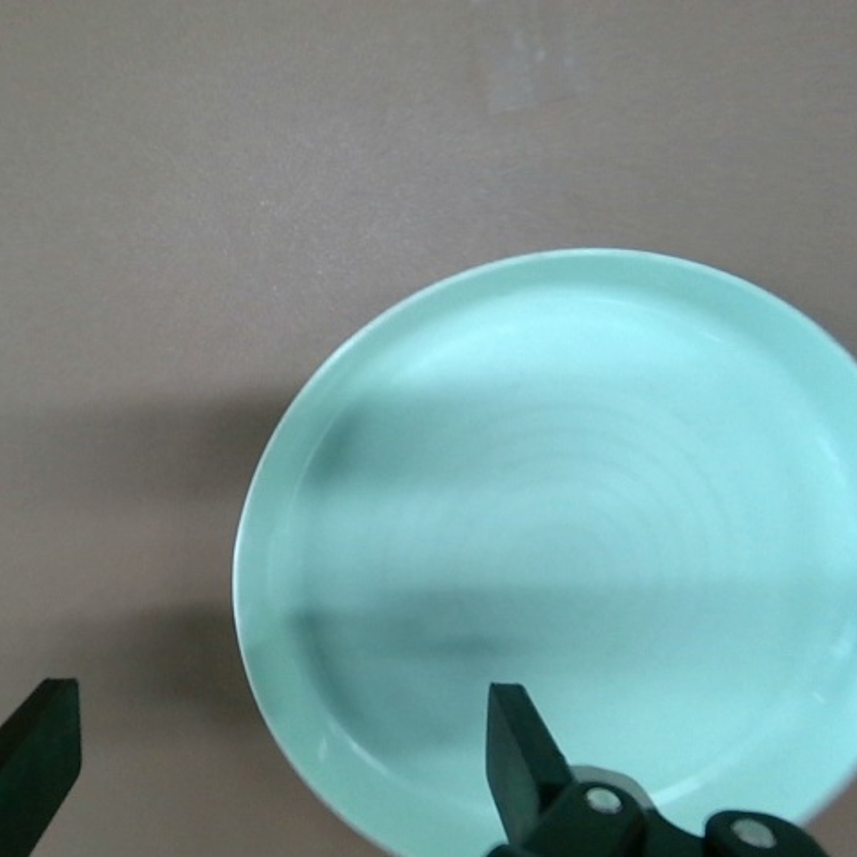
From the tips of the fingers, how far is it to the plate at column 591, row 477 in centimeters? Digits only.
10.2
